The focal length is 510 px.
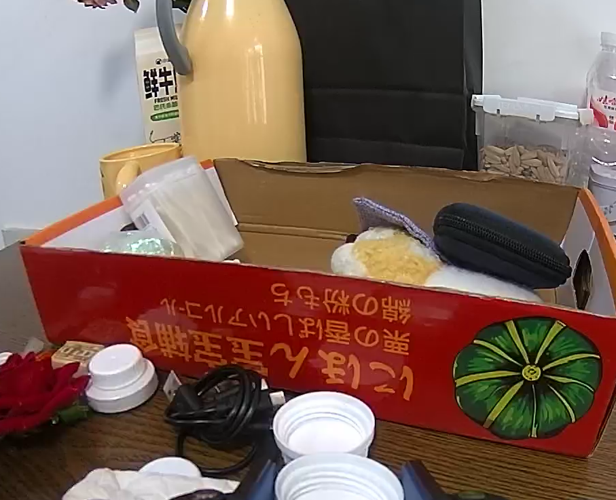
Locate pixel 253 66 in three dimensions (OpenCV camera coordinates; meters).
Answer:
(-0.057, -0.191, 0.495)

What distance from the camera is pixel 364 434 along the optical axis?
0.614 ft

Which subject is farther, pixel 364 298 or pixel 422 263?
pixel 422 263

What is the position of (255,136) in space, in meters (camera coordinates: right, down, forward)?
(-0.055, -0.120, 0.519)

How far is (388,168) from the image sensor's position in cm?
40.8

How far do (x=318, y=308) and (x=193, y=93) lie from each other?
38.0 centimetres

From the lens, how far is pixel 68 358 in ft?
0.87

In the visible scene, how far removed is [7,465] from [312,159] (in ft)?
1.68

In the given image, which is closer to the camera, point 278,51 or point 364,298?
point 364,298

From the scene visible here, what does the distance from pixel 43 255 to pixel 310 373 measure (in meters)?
0.17

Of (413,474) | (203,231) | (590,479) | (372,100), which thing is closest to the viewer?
(413,474)

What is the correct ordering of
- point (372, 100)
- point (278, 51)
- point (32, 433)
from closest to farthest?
point (32, 433)
point (278, 51)
point (372, 100)

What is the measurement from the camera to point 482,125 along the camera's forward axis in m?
0.52

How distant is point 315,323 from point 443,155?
0.40 meters

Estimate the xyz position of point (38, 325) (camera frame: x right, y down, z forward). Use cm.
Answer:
(-20.1, 4.8, 33.6)

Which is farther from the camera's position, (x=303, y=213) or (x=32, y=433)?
(x=303, y=213)

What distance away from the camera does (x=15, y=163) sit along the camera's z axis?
3.749 ft

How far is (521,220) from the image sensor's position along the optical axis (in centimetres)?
37.5

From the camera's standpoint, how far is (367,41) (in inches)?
22.12

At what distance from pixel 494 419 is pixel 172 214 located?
0.25 metres

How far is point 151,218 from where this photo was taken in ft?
1.13

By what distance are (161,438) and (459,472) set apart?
135 millimetres

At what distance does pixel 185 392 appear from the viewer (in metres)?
0.22
